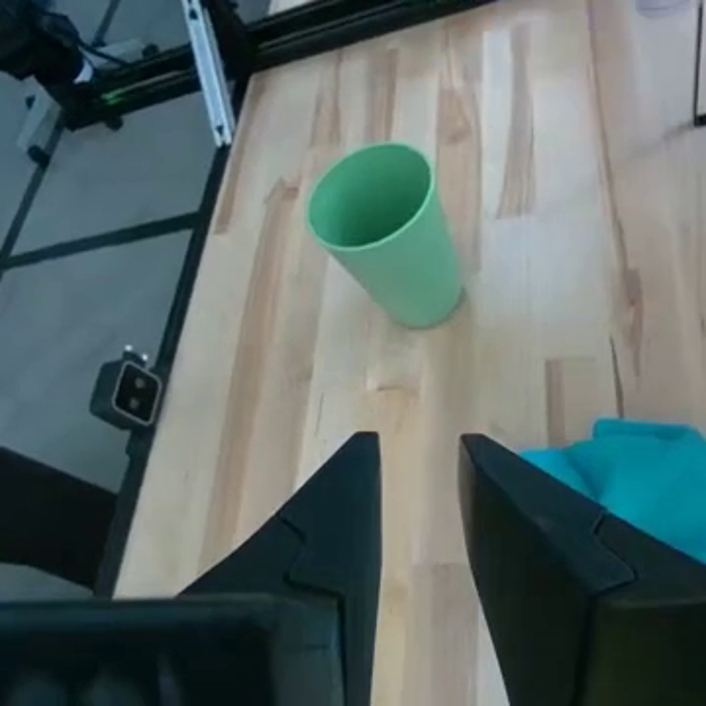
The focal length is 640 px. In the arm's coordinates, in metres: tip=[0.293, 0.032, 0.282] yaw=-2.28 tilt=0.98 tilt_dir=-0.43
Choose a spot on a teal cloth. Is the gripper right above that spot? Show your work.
Teal cloth: at (648, 469)
Going straight down, the gripper lands at: (601, 656)
Gap right in the image: about 0.042 m
Gap up in the image: about 0.078 m
Image right, in the arm's axes = (cos(yaw), sin(yaw)) = (cos(-2.28), sin(-2.28)) = (-0.651, -0.759)
Image up, in the arm's axes = (-sin(yaw), cos(yaw)) = (0.759, -0.651)
Move = gap right * image right + gap up * image up = 0.042 * (-0.651, -0.759) + 0.078 * (0.759, -0.651) = (0.032, -0.083) m
New position = tip + move = (0.293, 0.032) + (0.032, -0.083) = (0.325, -0.051) m
Length of the move = sqrt(0.032^2 + (-0.083)^2) = 0.089 m
Lined up (within 0.02 m)? 0.089 >= 0.02, so no
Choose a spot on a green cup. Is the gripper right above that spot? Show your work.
Green cup: at (373, 208)
Going straight down, the gripper lands at: (601, 656)
Gap right in the image: about -0.096 m
Gap up in the image: about 0.282 m
Image right, in the arm's axes = (cos(yaw), sin(yaw)) = (cos(-2.28), sin(-2.28)) = (-0.651, -0.759)
Image up, in the arm's axes = (-sin(yaw), cos(yaw)) = (0.759, -0.651)
Move = gap right * image right + gap up * image up = -0.096 * (-0.651, -0.759) + 0.282 * (0.759, -0.651) = (0.277, -0.111) m
New position = tip + move = (0.293, 0.032) + (0.277, -0.111) = (0.570, -0.079) m
Length of the move = sqrt(0.277^2 + (-0.111)^2) = 0.298 m
Lined up (within 0.02 m)? 0.298 >= 0.02, so no
